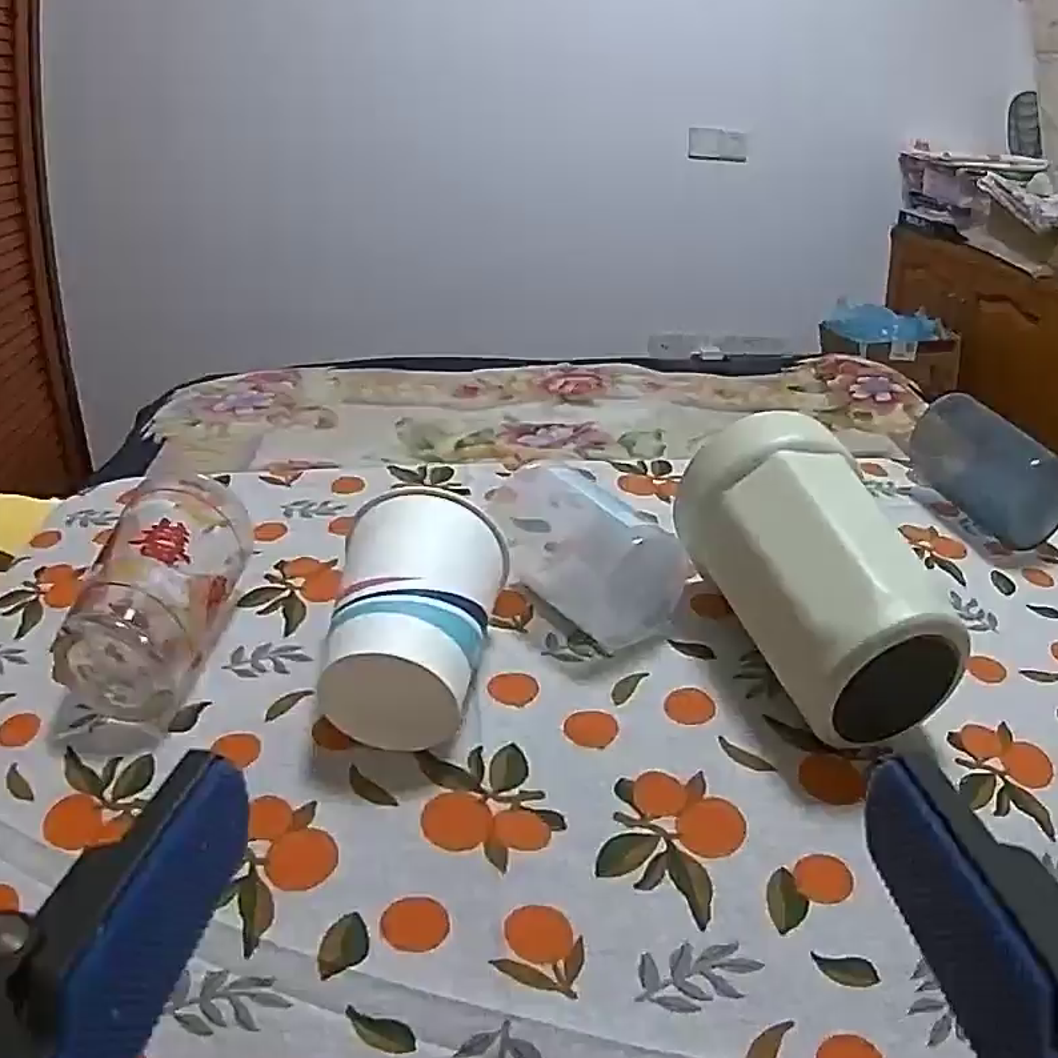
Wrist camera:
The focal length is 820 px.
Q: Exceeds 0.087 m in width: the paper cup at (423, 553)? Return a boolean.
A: False
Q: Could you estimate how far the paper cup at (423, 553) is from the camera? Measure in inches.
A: Estimated at 11.7 in.
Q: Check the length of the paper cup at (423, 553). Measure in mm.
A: Roughly 102 mm.
